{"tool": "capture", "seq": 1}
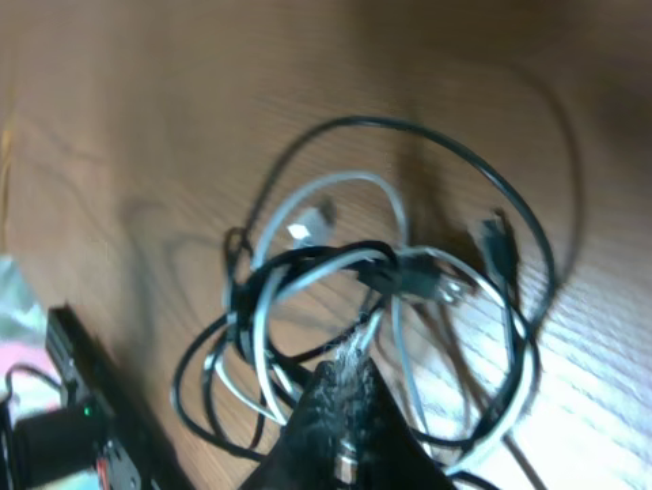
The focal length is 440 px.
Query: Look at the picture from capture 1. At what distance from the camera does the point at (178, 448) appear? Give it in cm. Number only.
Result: 36.7
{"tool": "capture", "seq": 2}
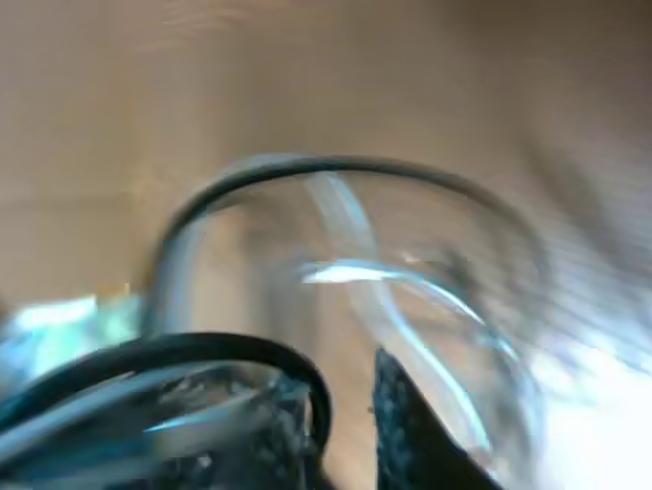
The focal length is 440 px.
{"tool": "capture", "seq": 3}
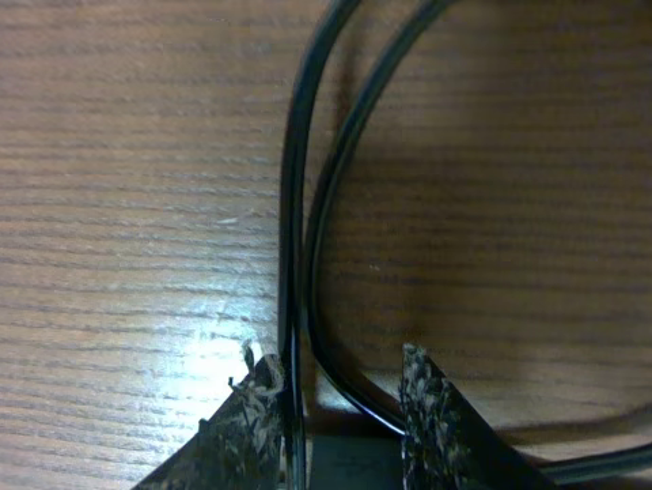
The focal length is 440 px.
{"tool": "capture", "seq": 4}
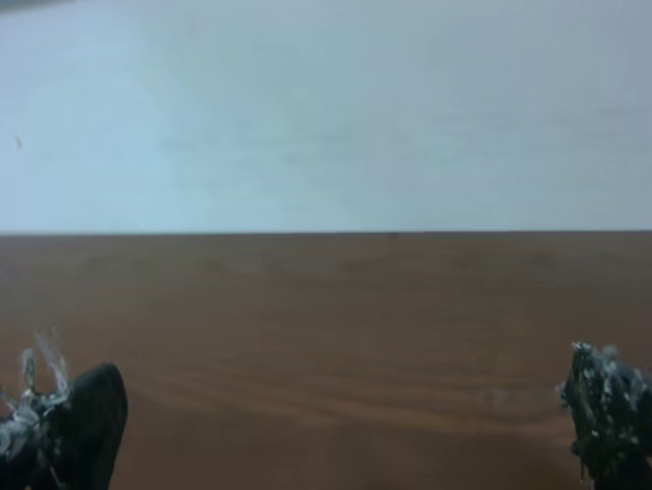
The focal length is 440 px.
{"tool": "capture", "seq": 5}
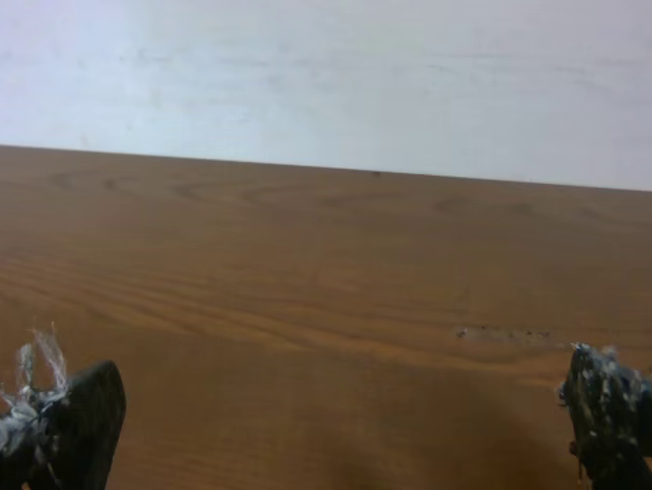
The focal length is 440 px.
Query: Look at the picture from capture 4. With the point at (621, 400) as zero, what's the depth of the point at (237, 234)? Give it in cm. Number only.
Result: 62.5
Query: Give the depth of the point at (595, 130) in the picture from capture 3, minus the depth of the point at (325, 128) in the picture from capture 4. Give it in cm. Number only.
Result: -51.0
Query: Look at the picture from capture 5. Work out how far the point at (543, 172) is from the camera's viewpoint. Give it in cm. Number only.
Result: 57.3
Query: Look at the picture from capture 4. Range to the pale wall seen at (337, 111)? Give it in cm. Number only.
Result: 59.2
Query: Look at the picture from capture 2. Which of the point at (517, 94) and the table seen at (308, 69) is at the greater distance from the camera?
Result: table seen at (308, 69)
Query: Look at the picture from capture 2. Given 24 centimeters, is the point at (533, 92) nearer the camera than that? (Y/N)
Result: Y
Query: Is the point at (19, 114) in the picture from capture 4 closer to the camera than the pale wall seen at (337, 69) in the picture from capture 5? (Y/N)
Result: N
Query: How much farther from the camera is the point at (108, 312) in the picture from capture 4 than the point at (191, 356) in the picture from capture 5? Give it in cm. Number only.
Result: 19.6
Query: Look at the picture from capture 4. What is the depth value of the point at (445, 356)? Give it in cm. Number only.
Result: 39.2
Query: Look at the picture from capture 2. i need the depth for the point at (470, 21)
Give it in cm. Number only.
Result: 18.1
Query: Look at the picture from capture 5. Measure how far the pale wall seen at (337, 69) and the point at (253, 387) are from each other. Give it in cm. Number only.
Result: 42.1
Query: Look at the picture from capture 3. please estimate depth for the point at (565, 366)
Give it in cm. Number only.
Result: 10.1
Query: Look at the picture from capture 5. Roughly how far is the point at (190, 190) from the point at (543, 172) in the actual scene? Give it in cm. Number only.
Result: 46.2
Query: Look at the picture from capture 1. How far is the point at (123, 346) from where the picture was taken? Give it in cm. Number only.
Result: 44.1
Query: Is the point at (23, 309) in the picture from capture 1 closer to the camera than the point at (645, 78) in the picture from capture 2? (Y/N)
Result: N
